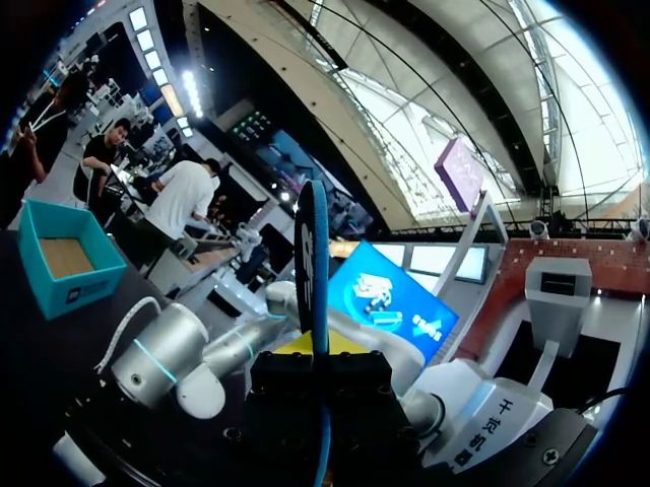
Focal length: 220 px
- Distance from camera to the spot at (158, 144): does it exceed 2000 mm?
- Yes
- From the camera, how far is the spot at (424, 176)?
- 442.5 cm
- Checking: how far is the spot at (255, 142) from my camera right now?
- 543.2 cm
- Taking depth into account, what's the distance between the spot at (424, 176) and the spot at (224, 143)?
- 542.3 cm
